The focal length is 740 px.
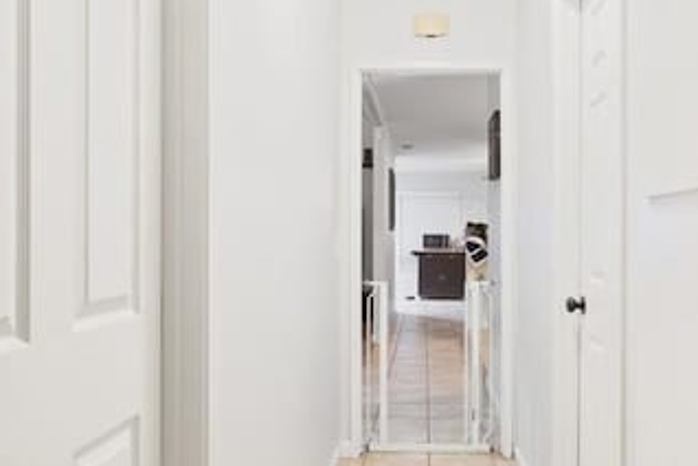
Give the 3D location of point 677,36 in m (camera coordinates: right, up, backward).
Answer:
(0.60, 0.36, -1.31)

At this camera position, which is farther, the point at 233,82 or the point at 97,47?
the point at 233,82

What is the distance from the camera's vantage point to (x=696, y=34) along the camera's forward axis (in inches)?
47.6

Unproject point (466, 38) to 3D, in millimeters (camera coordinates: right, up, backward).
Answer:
(603, 978, -3728)

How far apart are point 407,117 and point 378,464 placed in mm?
4748

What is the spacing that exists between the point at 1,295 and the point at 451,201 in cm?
1369

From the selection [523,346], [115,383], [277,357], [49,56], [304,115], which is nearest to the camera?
[49,56]

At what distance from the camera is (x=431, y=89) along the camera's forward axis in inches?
246

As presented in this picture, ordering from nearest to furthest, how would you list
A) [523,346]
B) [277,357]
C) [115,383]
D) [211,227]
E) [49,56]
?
1. [49,56]
2. [115,383]
3. [211,227]
4. [277,357]
5. [523,346]

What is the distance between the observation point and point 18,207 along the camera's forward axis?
954mm

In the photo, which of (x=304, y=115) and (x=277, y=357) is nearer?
(x=277, y=357)

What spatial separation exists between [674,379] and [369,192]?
21.2 feet

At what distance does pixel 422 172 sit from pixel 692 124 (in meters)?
12.7

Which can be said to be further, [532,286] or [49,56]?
[532,286]

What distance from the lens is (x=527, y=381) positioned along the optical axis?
323 cm

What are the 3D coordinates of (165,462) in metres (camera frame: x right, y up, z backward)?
(-0.34, -0.43, -1.43)

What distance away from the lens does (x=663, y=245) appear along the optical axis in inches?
54.6

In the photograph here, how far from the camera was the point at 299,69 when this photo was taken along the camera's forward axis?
2.65m

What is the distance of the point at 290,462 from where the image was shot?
238 centimetres

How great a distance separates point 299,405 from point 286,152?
0.87 m

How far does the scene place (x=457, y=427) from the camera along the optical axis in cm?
424

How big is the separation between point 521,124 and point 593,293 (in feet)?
4.46

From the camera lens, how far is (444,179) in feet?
46.4
